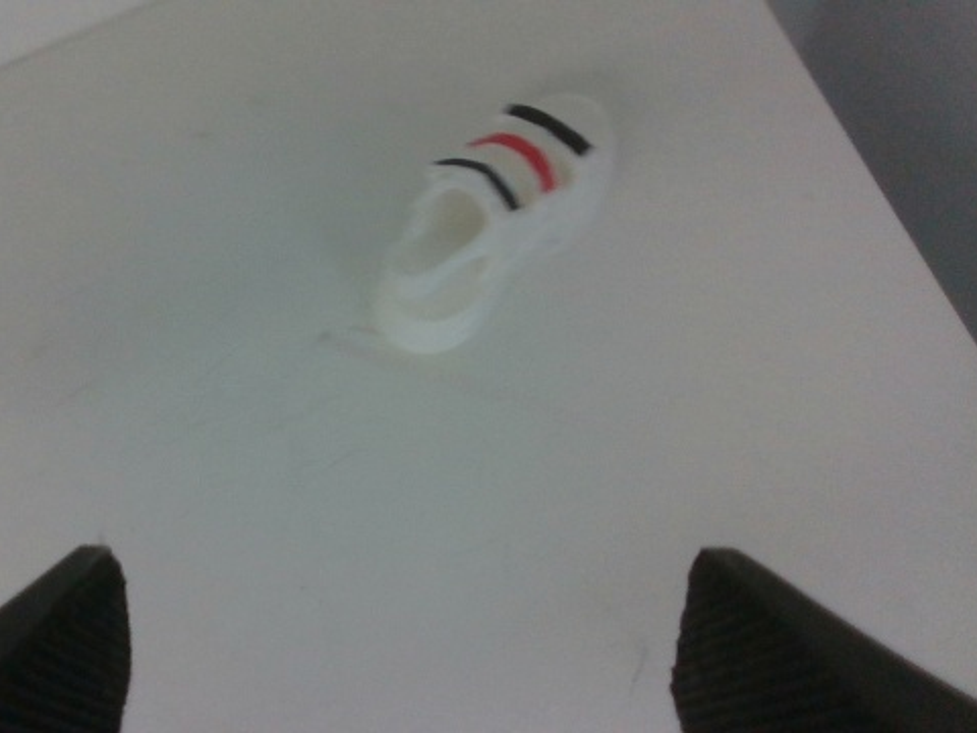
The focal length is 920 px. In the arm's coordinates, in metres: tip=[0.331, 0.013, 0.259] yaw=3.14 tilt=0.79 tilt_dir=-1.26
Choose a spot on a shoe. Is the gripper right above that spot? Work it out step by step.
Shoe: pixel (497, 216)
Going straight down, the gripper lands at: (569, 701)
Error right in the picture: about -0.007 m
Error up in the picture: about 0.169 m
Picture right, in the arm's axes = (cos(yaw), sin(yaw)) = (cos(3.14), sin(3.14)) = (-1.000, 0.002)
Picture up, in the arm's axes = (-sin(yaw), cos(yaw)) = (-0.002, -1.000)
Move = error right * picture right + error up * picture up = -0.007 * (-1.000, 0.002) + 0.169 * (-0.002, -1.000) = (0.007, -0.169) m
Target = tip + move = (0.331, 0.013) + (0.007, -0.169) = (0.338, -0.156) m
Length of the move = sqrt(0.007^2 + (-0.169)^2) = 0.169 m
Lined up (within 0.02 m)? 0.169 >= 0.02, so no
